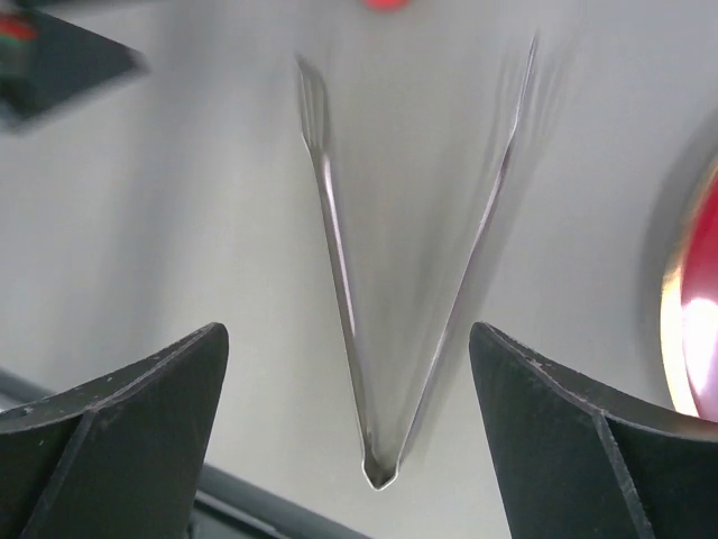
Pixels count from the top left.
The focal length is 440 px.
Q1. Please report the distance between the lens and the spot at (220, 459). Use metres. Answer in a sentence.
A1. The spot at (220, 459) sits 0.337 metres from the camera.

Q2. Find the depth of the spot at (576, 257). Use metres. Answer in a sentence.
A2. The spot at (576, 257) has a depth from the camera of 0.252 metres.

Q3. Which has the lower depth value, the spot at (42, 321) or the spot at (337, 330)? Answer in a sentence.
A3. From the camera's viewpoint, the closer of the spot at (42, 321) and the spot at (337, 330) is the spot at (337, 330).

Q4. Between the spot at (75, 485) and the spot at (334, 317), which is further from where the shot was taken? Answer in a sentence.
A4. Comparing the spot at (334, 317) with the spot at (75, 485), the object at greater depth is the spot at (334, 317).

